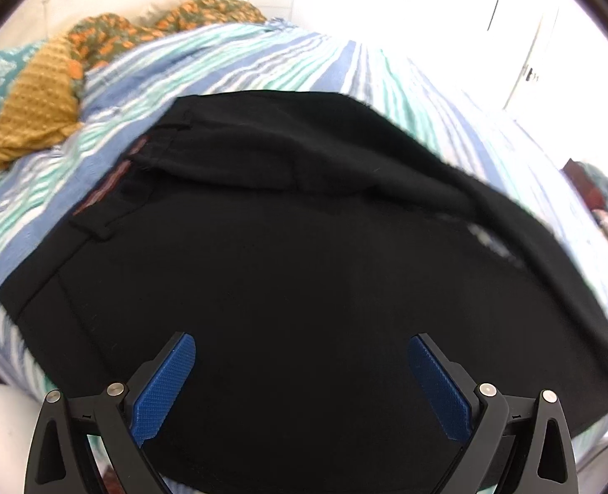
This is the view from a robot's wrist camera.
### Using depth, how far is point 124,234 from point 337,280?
Straight line: 145 millimeters.

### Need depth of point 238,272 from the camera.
That's 140 millimeters.

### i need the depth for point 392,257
Depth: 165 millimeters.

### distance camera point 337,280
Depth: 147 millimeters.

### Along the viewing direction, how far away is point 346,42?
That's 960 millimeters.

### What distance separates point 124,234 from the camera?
About 145 millimeters.

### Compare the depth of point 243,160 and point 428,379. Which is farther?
Point 243,160 is more distant.

